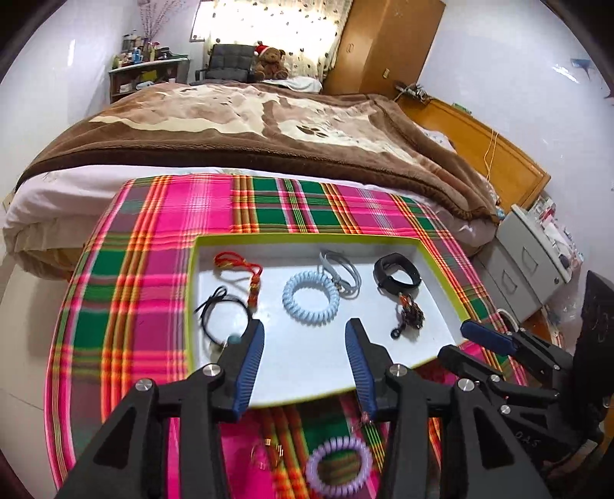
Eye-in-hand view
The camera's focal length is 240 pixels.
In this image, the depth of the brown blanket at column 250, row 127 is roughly 669 mm.
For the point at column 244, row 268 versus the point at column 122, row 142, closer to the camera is the point at column 244, row 268.
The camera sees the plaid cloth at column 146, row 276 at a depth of 195 mm.
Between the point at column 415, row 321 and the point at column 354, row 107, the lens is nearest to the point at column 415, row 321.
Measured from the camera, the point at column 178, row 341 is 167 mm away.
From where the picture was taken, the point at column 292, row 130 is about 744 mm away.
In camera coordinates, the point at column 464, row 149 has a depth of 1133 mm.
